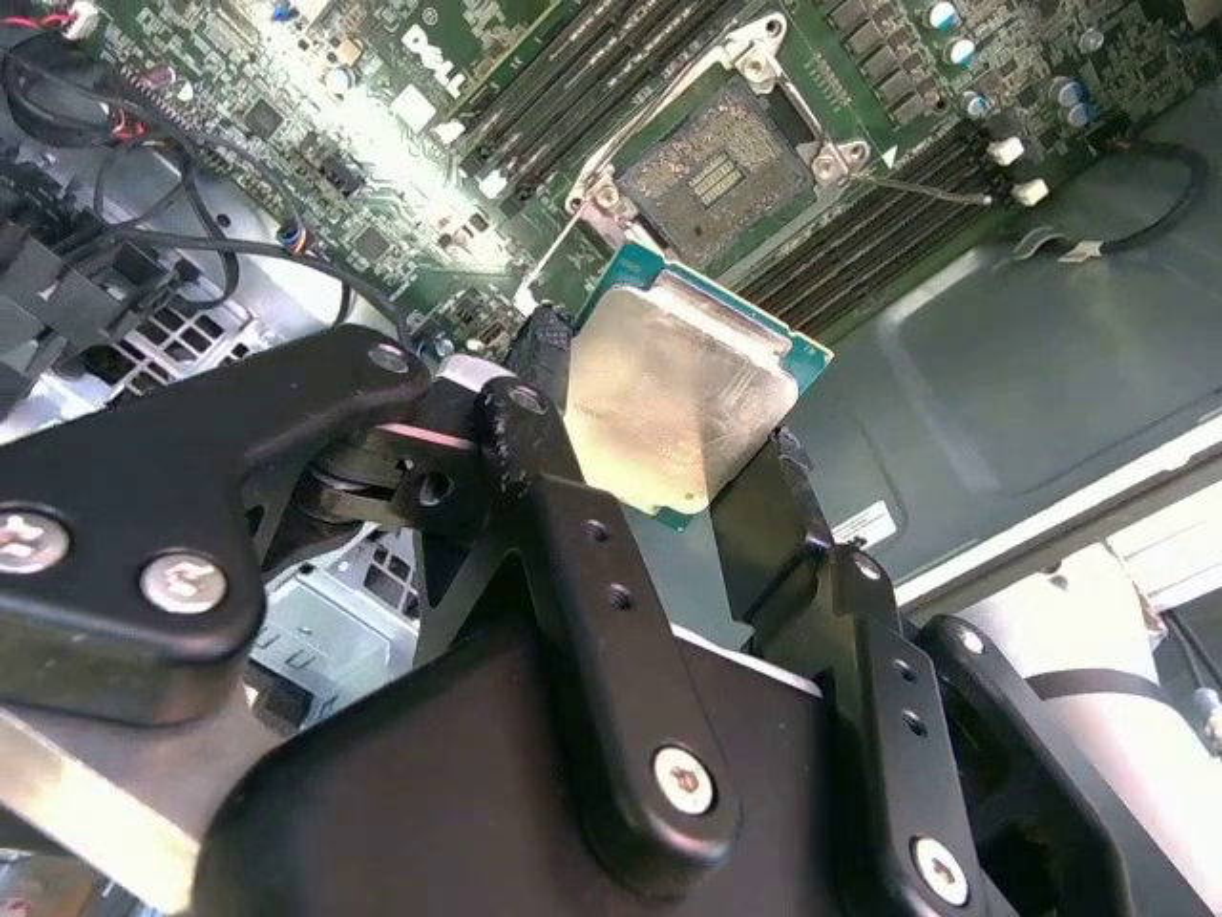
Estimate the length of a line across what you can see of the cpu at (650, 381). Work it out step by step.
Real span ≈ 4.3 cm
Opposite edges: (573, 336), (761, 446)
Apparent span = √((761 − 573)² + (446 − 336)²) = 218 px
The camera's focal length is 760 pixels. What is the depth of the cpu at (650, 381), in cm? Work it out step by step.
Distance from the camera = focal length × real span ÷ apparent span = 760 × 4.3 ÷ 218 = 15.0 cm
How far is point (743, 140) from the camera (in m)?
0.282
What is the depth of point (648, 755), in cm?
6.2
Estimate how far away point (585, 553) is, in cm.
8.1
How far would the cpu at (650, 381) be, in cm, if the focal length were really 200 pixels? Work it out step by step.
Distance from the camera = focal length × real span ÷ apparent span = 200 × 4.3 ÷ 218 = 3.9 cm
